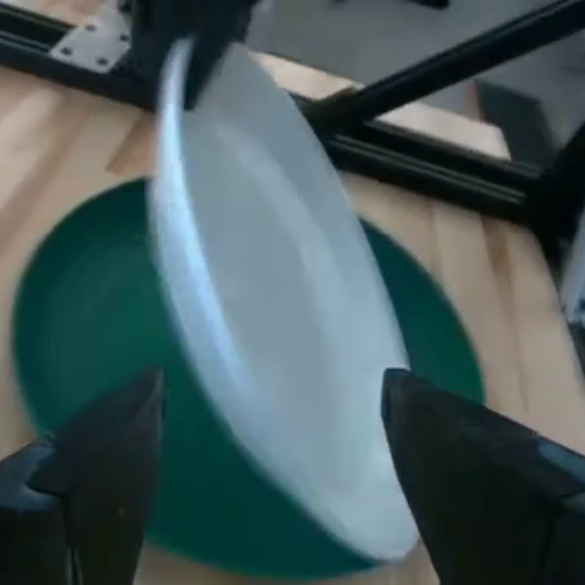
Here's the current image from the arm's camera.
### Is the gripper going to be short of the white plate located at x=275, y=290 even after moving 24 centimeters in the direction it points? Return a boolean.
false

